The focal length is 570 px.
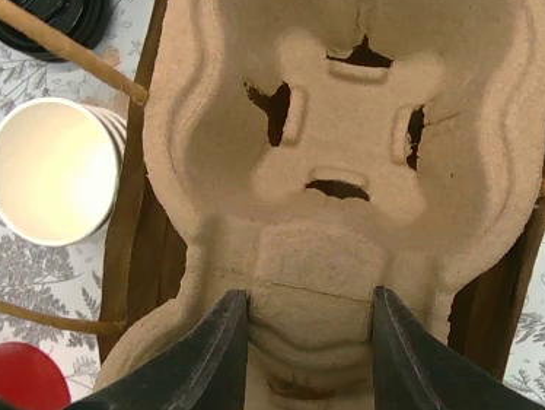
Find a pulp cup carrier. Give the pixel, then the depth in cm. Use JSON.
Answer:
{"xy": [347, 94], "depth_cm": 18.9}

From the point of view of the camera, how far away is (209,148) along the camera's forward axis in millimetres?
163

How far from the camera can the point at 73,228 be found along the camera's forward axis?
1.146 feet

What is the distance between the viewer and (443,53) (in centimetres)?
17.6

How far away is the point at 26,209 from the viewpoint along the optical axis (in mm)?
360

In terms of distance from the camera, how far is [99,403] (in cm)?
7.7

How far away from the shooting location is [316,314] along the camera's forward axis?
147 millimetres

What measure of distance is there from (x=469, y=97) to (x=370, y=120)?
3.6 cm

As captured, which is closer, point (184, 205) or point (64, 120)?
point (184, 205)

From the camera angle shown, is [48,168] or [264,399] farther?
[48,168]

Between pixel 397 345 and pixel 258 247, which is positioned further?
pixel 258 247

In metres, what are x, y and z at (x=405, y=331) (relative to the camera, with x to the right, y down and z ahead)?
(0.026, 0.025, 0.109)

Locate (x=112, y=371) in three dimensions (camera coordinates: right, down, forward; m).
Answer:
(-0.039, 0.041, 0.141)

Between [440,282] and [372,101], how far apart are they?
70mm

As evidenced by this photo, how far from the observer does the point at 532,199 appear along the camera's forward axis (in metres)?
0.142

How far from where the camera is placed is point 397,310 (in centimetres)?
12.4

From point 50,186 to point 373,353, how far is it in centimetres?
27.2

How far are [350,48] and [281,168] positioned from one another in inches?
1.78
